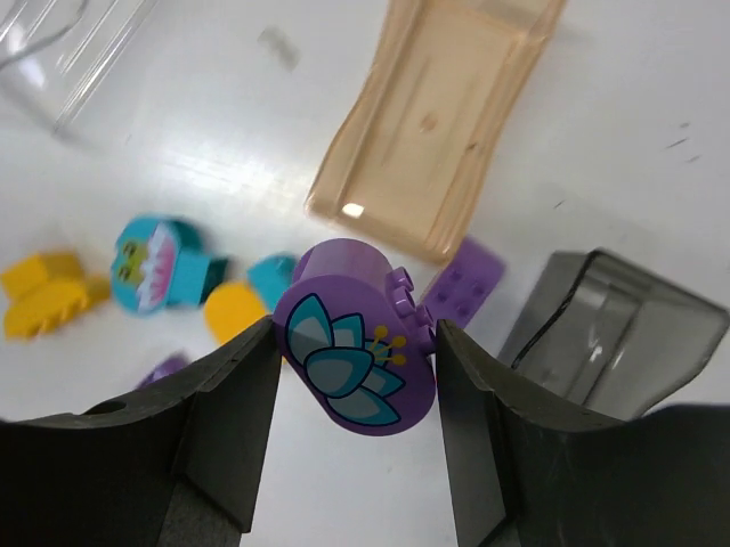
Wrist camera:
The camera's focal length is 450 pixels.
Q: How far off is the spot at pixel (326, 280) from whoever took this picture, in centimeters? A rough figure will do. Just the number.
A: 13
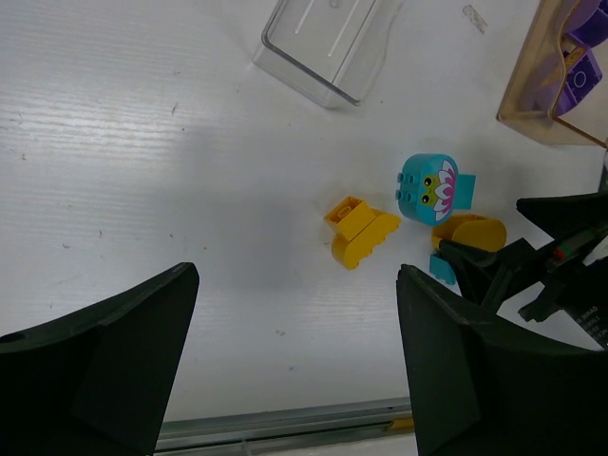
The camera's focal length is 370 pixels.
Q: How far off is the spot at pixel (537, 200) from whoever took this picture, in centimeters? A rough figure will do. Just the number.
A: 34
